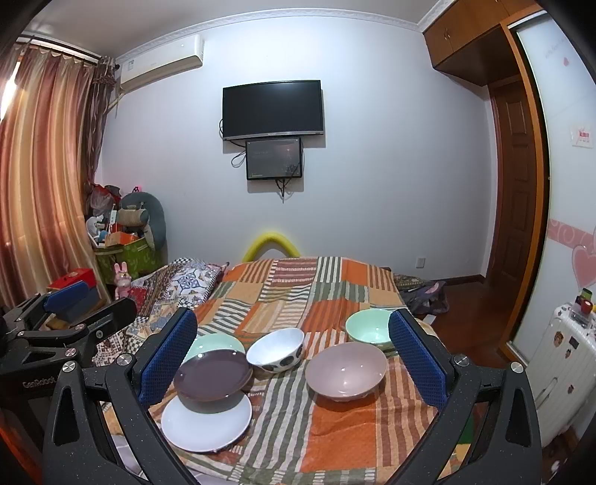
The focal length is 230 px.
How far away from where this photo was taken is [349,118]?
148.0 cm

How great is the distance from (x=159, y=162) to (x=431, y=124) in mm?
2287

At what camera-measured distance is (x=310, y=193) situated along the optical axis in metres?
1.65

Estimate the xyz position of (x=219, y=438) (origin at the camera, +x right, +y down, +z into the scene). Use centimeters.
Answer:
(-12.9, 34.2, 29.1)

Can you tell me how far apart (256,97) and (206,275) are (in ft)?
4.19

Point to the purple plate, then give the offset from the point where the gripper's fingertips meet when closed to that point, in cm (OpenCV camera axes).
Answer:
[212, 379], offset (-17.9, 26.1, 30.9)

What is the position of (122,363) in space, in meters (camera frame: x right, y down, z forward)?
(-0.064, 0.044, 0.062)

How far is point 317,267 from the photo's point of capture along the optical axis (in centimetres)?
95.5

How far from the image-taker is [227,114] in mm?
1423

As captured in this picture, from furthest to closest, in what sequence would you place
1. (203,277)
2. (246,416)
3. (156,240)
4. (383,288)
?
(156,240) → (203,277) → (383,288) → (246,416)

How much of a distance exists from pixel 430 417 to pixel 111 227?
2.02m

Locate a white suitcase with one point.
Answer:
[563, 358]

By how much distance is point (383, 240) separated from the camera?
1739 millimetres

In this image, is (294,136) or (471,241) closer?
(294,136)

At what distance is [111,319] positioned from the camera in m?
0.10

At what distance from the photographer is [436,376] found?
0.06 meters

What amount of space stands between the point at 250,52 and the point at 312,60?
0.50 meters

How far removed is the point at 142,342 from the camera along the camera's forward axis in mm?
630

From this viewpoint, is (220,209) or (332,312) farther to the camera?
(220,209)
